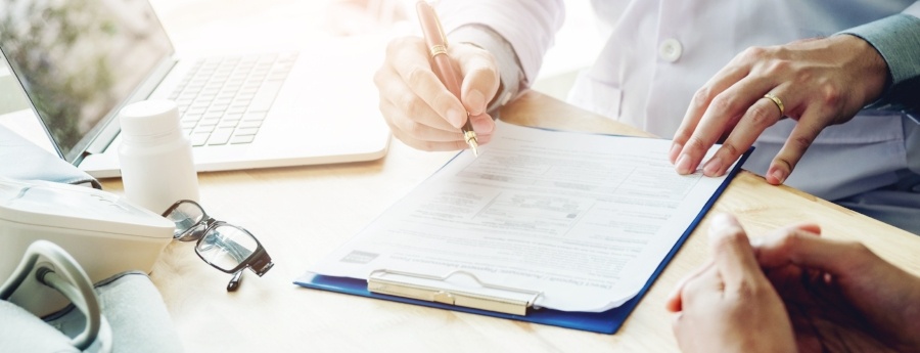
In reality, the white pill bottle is 5.5 centimetres wide.
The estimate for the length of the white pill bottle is 8.4 centimetres.
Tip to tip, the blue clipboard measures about 29.1 centimetres.
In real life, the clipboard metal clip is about 11.4 centimetres long.
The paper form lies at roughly 82.9 centimetres from the camera.
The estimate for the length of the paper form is 30.7 centimetres.
